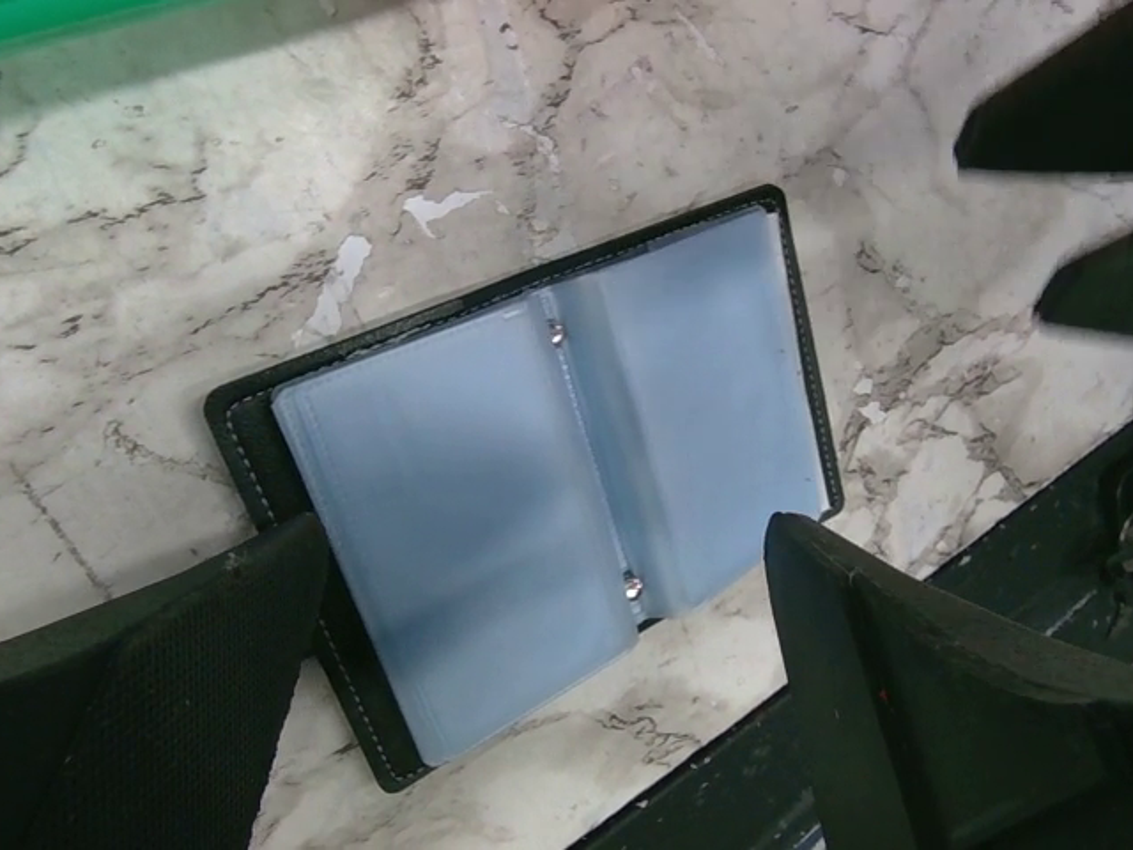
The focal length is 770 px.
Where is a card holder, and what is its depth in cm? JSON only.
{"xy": [546, 447], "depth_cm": 18.2}
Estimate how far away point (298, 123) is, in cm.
15.4
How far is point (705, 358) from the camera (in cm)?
19.9
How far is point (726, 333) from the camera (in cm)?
20.1
